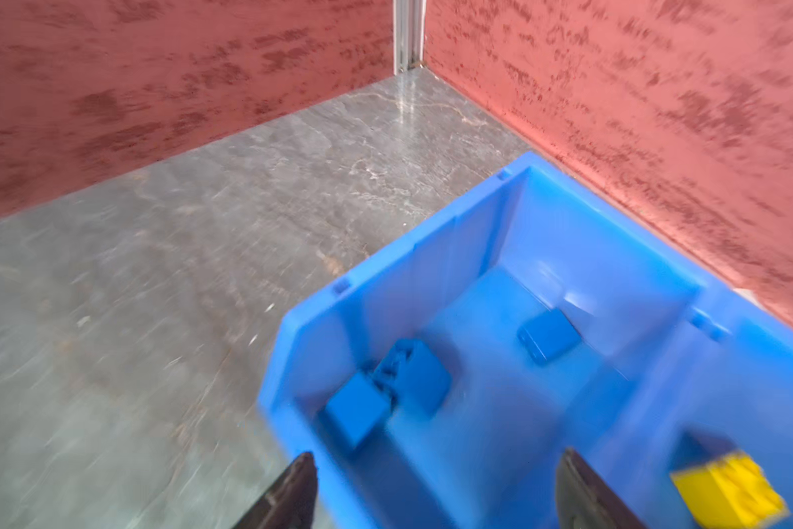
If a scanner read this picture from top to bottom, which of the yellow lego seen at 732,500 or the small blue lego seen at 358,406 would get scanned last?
the yellow lego
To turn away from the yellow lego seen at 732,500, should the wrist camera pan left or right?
left
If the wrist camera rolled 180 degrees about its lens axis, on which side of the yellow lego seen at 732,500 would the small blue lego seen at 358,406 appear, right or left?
right
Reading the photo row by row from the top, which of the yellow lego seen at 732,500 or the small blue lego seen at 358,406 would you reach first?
the small blue lego
